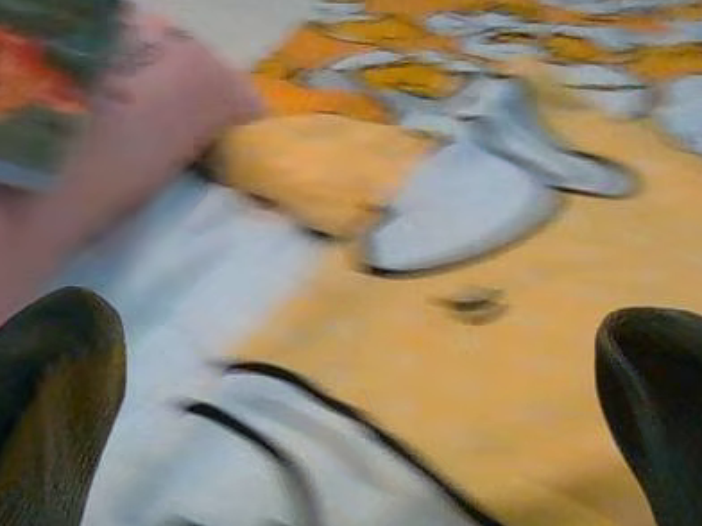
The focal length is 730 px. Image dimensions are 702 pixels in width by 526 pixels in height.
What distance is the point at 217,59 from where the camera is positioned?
1.635ft

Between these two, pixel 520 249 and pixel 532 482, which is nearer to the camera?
pixel 532 482

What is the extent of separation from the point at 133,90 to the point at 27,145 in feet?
0.375

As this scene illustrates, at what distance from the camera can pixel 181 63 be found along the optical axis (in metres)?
0.456

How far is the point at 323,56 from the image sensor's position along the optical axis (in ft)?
2.596

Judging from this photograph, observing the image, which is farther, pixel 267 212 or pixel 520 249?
pixel 267 212

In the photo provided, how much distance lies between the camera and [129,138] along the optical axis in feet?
1.290

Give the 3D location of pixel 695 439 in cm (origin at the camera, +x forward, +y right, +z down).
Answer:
(8.3, 3.8, 2.0)

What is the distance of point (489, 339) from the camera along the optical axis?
313 millimetres

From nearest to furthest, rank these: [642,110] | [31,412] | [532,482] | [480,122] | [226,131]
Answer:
[31,412] → [532,482] → [480,122] → [226,131] → [642,110]

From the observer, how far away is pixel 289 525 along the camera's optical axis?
0.867ft

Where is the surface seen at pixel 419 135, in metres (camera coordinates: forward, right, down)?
(0.512, 0.047, -0.089)

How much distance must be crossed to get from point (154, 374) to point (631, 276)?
21.6 centimetres

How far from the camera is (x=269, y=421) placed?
0.951ft

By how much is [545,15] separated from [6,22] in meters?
0.813

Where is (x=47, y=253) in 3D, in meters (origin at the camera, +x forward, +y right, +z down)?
(0.321, -0.138, -0.004)

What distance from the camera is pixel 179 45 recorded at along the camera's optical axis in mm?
461

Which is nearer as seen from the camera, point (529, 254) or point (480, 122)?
point (529, 254)

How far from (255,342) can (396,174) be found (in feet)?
0.498

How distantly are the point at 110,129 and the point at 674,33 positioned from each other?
850 millimetres

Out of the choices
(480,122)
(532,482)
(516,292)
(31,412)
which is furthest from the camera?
(480,122)

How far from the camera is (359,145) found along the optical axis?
1.546 ft

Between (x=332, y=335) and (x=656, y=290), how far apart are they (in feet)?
0.454
